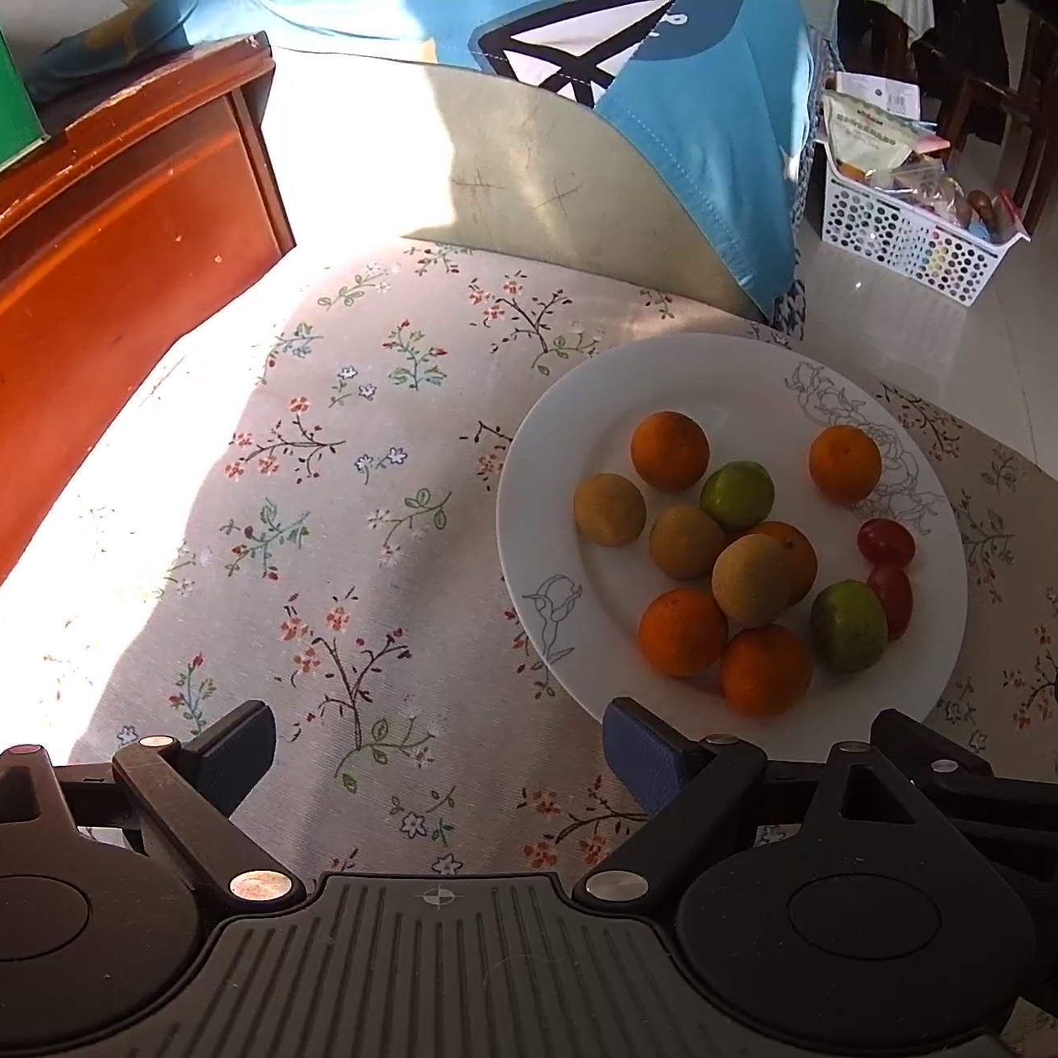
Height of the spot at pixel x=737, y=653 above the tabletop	0.027 m.
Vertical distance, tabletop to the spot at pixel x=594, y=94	0.115 m.
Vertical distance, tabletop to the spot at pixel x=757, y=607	0.037 m.
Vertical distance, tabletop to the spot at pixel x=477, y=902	0.139 m.
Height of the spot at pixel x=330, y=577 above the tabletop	0.000 m.
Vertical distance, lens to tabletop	0.208 m.
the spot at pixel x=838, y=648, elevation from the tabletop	0.023 m.
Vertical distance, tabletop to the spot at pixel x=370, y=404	0.000 m.
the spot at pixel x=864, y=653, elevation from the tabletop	0.023 m.
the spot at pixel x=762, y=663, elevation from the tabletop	0.029 m.
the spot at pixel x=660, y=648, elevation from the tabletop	0.022 m.
